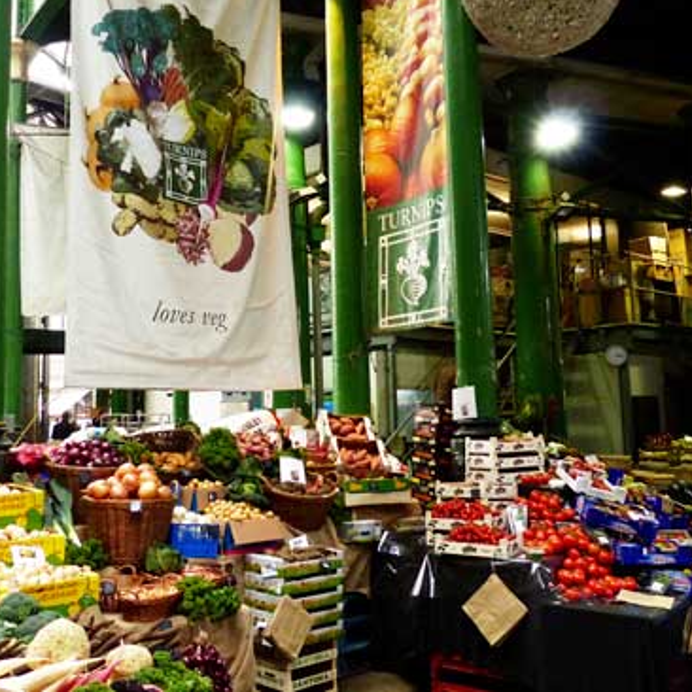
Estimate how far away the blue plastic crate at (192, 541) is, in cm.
442.2
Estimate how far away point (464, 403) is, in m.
6.191
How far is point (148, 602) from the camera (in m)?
3.719
